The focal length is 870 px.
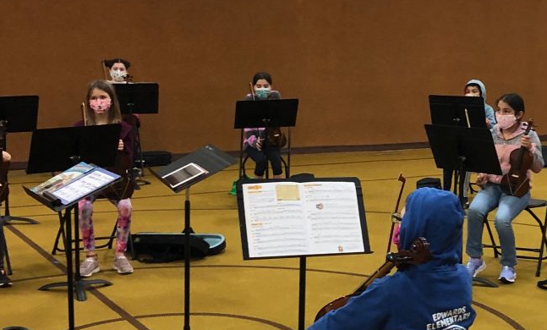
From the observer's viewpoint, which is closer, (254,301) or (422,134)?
(254,301)

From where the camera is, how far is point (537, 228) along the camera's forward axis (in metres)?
8.42

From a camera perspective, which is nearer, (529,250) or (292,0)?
(529,250)

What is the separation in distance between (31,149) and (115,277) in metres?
1.72

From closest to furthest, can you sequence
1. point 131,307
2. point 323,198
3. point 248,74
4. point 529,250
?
point 323,198 < point 131,307 < point 529,250 < point 248,74

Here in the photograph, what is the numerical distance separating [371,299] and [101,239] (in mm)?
5204

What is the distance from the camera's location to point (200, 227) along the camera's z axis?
8.49m

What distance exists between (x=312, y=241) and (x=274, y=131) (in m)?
6.35

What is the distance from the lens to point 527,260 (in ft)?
23.8

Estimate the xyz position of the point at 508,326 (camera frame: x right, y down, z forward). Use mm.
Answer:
(1479, 1014, 5510)

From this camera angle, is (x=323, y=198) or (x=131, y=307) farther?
(x=131, y=307)

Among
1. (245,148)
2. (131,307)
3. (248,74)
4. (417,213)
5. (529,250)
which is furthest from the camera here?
(248,74)

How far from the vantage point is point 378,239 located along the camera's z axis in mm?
7878

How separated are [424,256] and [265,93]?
7.49 metres

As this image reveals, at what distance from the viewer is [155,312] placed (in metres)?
5.77

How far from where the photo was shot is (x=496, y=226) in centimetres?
659

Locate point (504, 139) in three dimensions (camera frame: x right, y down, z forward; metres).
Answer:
(1.78, -0.20, 6.77)

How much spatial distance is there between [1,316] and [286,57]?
8.73 metres

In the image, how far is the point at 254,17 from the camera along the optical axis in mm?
13420

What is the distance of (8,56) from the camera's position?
11.9m

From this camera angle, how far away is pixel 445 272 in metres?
3.08

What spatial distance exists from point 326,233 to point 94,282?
292 centimetres

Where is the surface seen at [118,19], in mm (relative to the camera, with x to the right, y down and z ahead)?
(-2228, -2088, 12527)
